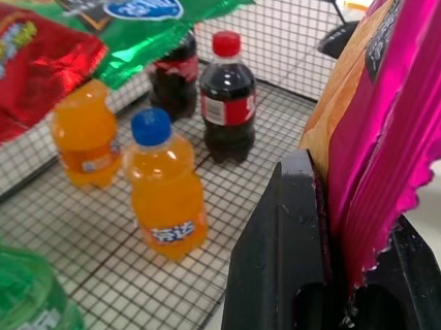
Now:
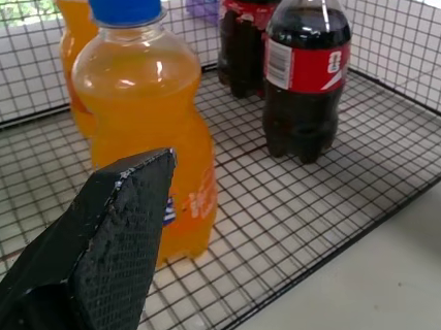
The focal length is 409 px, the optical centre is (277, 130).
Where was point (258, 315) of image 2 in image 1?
hidden
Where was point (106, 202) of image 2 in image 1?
on the gripper
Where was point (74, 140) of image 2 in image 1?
[72, 192]
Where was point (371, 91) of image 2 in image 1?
[264, 92]
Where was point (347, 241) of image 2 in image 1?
hidden
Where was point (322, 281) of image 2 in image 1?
hidden
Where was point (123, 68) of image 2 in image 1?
[156, 164]
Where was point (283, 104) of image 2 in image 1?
[220, 132]
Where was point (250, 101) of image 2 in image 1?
[182, 122]
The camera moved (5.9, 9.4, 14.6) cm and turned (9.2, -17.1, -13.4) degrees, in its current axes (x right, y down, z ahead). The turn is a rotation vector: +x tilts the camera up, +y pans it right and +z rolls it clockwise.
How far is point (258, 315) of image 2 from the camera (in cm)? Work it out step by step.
Match in image 1: hidden, so can't triangulate
Depth: about 21.3 cm
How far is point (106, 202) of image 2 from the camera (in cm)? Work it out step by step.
Match in image 1: it moves with the camera, so can't triangulate
Depth: about 6.8 cm
